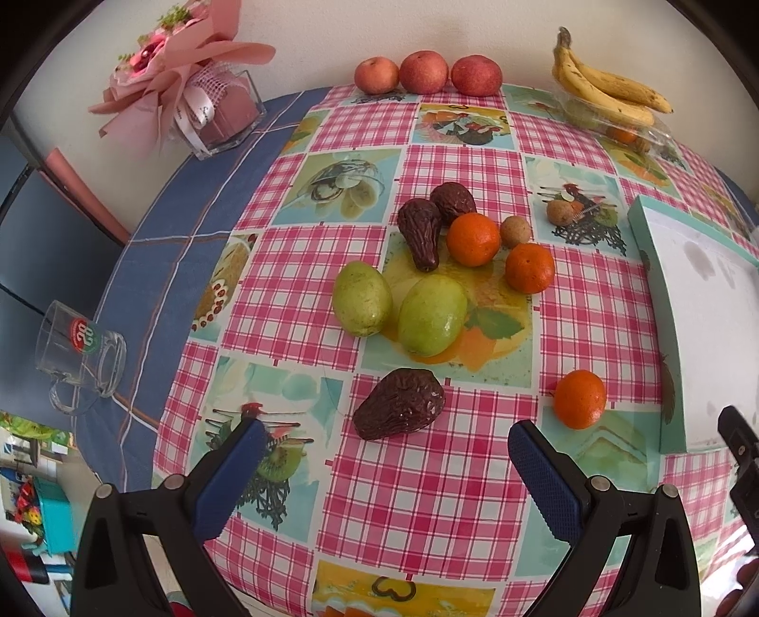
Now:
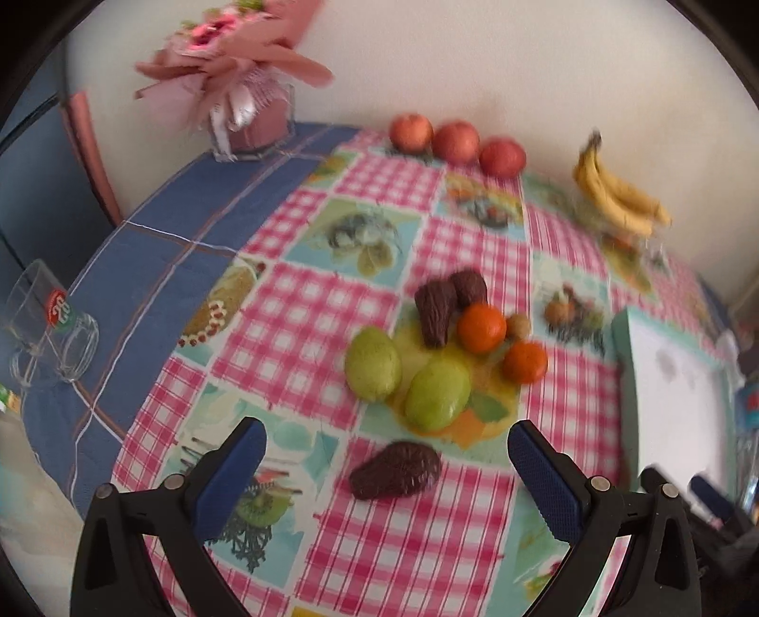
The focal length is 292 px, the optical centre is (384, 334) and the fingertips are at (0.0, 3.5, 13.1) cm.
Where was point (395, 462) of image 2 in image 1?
[391, 393]
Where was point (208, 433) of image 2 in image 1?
[225, 402]
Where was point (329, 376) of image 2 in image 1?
[327, 321]
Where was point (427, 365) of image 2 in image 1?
[413, 286]
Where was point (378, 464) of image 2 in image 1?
[375, 398]
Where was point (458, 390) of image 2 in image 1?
[449, 305]
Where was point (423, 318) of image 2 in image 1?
[409, 242]
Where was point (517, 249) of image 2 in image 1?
[506, 157]
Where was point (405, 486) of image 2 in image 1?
[404, 417]
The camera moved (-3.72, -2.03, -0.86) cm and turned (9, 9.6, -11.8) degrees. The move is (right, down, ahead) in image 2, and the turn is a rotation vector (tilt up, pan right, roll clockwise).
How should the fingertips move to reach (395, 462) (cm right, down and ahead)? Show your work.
Same point in image 1: (391, 393)
Lens distortion: small
Without the rotation = (391, 393) rotated by (-9, -9.6, 11.8) degrees = (323, 439)
Parallax in x = 323 - 395 = -72 px
Pixels from centre = 323 - 384 = -61 px
Depth = (focal length × move right - pixels from centre × move ahead) / parallax = (292 × (-3.72) - (-61) × (-0.86)) / (-72) = (-1086.24 - 52.46) / (-72) = -1138.7 / (-72) = 15.8 cm
Right of the camera ≈ 0.7 cm
Down from the camera ≈ 7.5 cm
Offset = (right, down, depth) - fingertips = (0.7, 7.5, 15.8) - (0.0, 3.5, 13.1) = (0.7, 4.0, 2.7) cm
Is that point where the fingertips would close? no
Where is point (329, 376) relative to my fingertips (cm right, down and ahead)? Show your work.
Same point in image 1: (327, 321)
Lens distortion: small
Without the rotation = (327, 321) rotated by (-9, -9.6, 11.8) degrees = (273, 350)
Parallax in x = 273 - 329 = -56 px
Pixels from centre = 273 - 384 = -111 px
Depth = (focal length × move right - pixels from centre × move ahead) / parallax = (292 × (-3.72) - (-111) × (-0.86)) / (-56) = (-1086.24 - 95.46) / (-56) = -1181.7 / (-56) = 21.1 cm
Right of the camera = (x - centre x) × depth / focal length = (329 - 384) × 21.1 / 292 = -4.0 cm
Down from the camera = (y - centre y) × depth / focal length = (376 - 334) × 21.1 / 292 = 3.0 cm
Offset = (right, down, depth) - fingertips = (-4.0, 3.0, 21.1) - (0.0, 3.5, 13.1) = (-4.0, -0.5, 8.0) cm
Is that point where the fingertips would close? no
